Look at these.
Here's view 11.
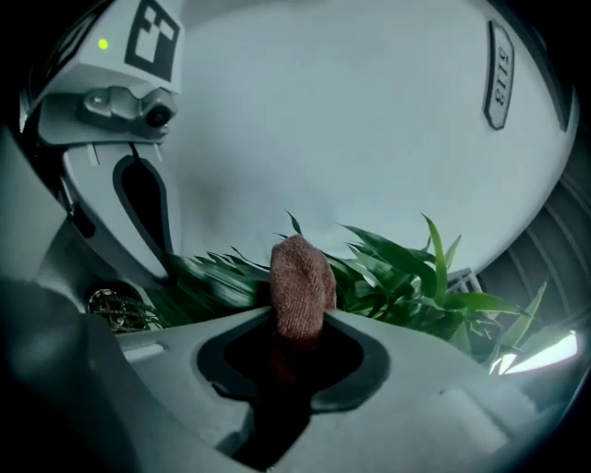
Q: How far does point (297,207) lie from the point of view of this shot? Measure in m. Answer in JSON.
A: {"answer_m": 0.284}
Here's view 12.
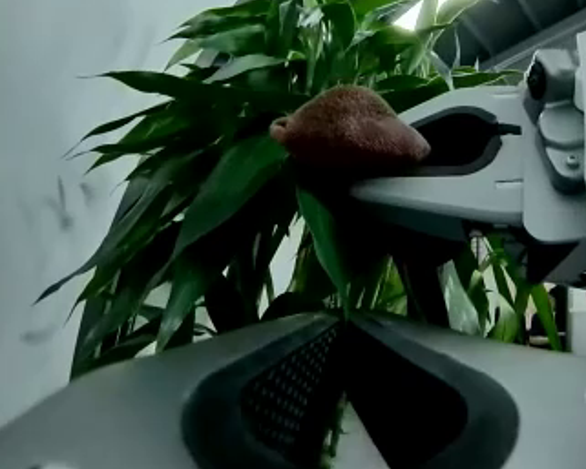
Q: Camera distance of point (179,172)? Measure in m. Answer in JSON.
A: {"answer_m": 0.259}
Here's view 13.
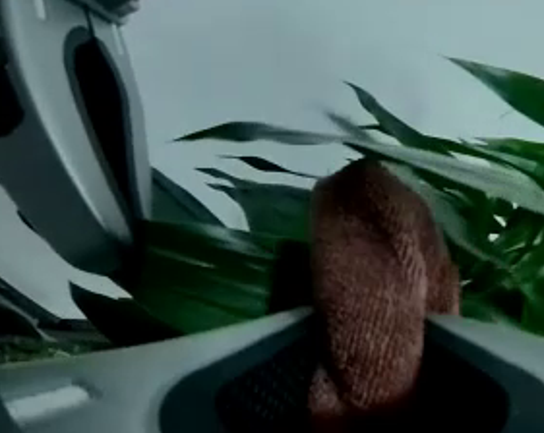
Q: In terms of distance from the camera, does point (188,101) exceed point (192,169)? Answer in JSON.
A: {"answer": false}
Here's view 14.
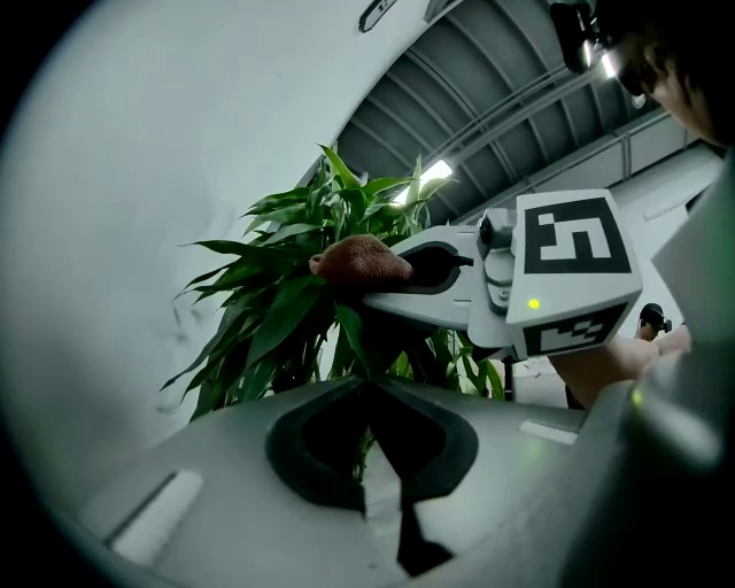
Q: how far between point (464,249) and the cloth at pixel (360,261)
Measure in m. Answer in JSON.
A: {"answer_m": 0.086}
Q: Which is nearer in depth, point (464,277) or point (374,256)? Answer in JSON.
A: {"answer": "point (464,277)"}
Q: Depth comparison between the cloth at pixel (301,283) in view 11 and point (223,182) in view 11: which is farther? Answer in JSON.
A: {"answer": "point (223,182) in view 11"}
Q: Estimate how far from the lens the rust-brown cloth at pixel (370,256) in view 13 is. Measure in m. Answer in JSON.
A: {"answer_m": 0.088}
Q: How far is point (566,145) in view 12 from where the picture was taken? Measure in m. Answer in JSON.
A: {"answer_m": 0.074}
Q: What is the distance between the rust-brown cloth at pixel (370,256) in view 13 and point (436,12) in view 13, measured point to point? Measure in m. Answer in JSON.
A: {"answer_m": 0.301}
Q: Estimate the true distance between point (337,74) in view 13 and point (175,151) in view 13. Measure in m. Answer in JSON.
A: {"answer_m": 0.244}
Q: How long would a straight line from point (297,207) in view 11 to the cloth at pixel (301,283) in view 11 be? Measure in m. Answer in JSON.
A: {"answer_m": 0.216}
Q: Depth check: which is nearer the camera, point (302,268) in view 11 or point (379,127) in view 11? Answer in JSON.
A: {"answer": "point (302,268) in view 11"}
